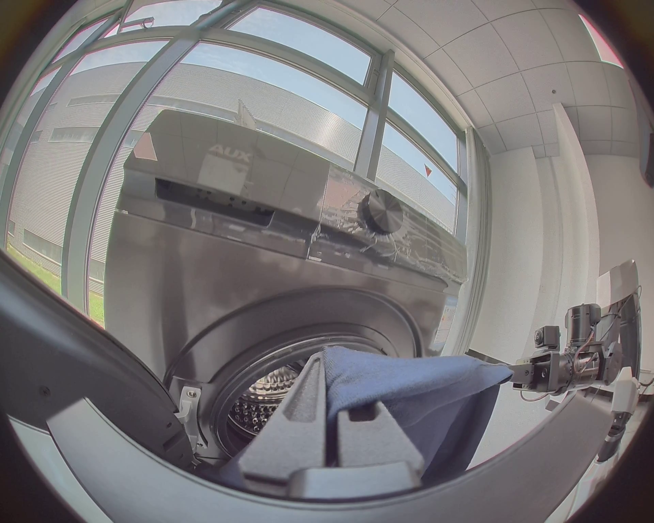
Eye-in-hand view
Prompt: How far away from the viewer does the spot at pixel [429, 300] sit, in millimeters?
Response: 287 mm.

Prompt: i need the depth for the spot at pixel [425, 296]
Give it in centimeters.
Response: 28 cm.

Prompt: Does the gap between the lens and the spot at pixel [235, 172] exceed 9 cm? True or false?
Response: True.

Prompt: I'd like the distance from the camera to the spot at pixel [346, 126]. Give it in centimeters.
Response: 107 cm.

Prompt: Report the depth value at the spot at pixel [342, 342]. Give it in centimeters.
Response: 22 cm.

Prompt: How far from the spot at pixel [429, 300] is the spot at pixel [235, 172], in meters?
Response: 0.34 m.

